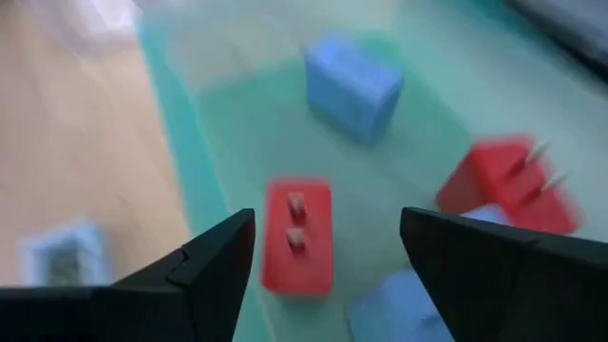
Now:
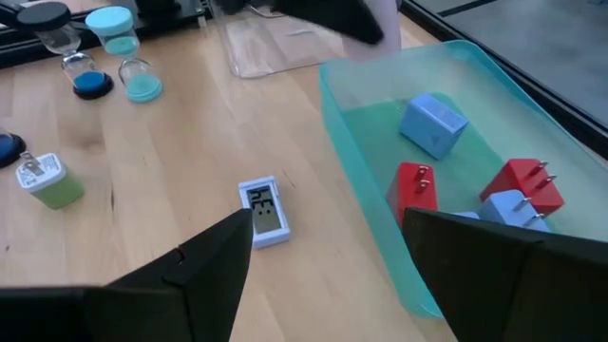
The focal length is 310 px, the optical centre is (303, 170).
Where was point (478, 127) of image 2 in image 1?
[431, 81]
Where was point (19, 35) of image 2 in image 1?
out of view
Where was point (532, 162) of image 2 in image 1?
[516, 150]
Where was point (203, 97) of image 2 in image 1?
[11, 90]
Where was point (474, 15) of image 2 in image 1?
out of view
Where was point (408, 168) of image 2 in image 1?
[284, 195]
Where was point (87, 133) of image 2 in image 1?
out of view
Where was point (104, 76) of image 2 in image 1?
out of view
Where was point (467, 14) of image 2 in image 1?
out of view
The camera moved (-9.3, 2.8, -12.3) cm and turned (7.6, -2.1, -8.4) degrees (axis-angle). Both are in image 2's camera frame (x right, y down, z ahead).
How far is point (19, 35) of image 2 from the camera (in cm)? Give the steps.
Match in image 1: out of view, so can't triangulate
Estimated depth: about 43.2 cm
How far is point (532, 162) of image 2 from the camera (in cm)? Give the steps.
Match in image 1: (516, 150)
Lens distortion: small
Without the rotation = (516, 150) rotated by (-7.6, 2.1, 8.4) degrees = (532, 224)
Parallax in y = 224 - 162 = 62 px
Pixels from centre = 224 - 170 = 54 px
Depth = (focal length * move down - pixels from centre * move ahead) / parallax = (310 * 2.8 - 54 * (-12.3)) / 62 = (868 - (-664.2)) / 62 = 1532.2 / 62 = 24.7 cm
